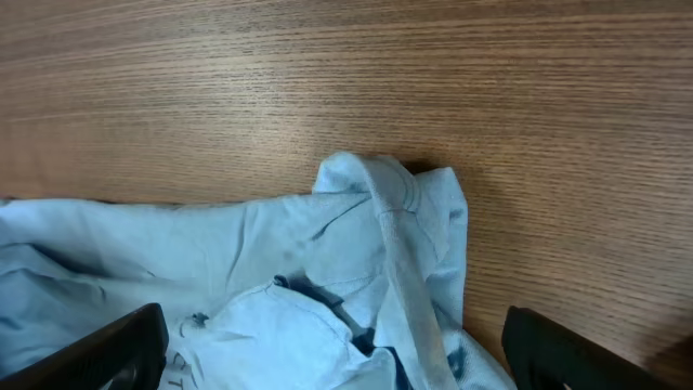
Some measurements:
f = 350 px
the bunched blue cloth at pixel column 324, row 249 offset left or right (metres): left: 0.011
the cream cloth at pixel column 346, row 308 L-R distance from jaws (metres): Can't see any cream cloth
